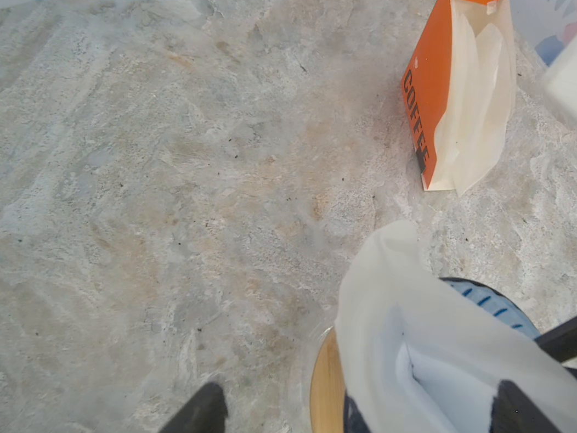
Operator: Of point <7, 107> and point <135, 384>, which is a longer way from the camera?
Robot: Point <7, 107>
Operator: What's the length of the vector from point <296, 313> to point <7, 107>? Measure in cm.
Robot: Roughly 27.6 cm
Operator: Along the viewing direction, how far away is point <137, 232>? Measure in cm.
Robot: Roughly 32.0 cm
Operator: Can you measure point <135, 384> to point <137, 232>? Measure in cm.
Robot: Roughly 10.2 cm
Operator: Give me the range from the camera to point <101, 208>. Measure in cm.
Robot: Roughly 32.3 cm
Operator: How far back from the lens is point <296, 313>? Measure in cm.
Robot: Roughly 31.3 cm
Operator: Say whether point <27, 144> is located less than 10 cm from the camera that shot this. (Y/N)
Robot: N
